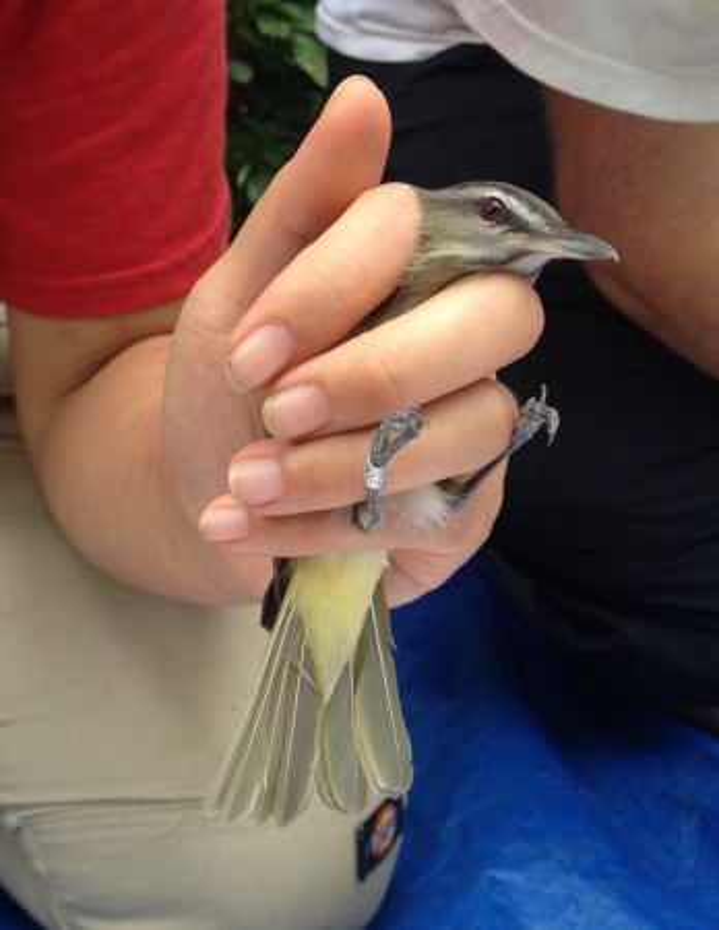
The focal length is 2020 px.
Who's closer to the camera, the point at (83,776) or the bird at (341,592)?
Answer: The bird at (341,592).
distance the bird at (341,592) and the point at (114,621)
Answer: 126 millimeters.
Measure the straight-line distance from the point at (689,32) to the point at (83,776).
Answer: 214 millimeters.
